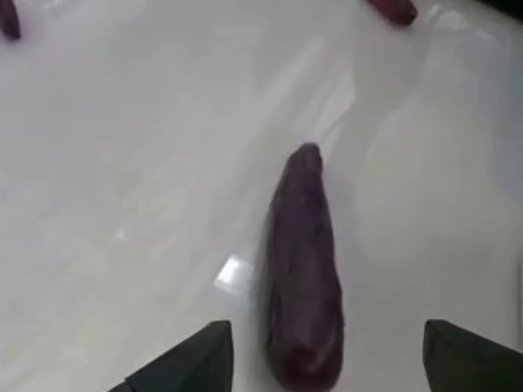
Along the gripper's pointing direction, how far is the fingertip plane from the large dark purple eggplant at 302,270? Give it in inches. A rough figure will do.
4 inches
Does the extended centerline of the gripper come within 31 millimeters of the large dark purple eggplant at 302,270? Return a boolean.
True
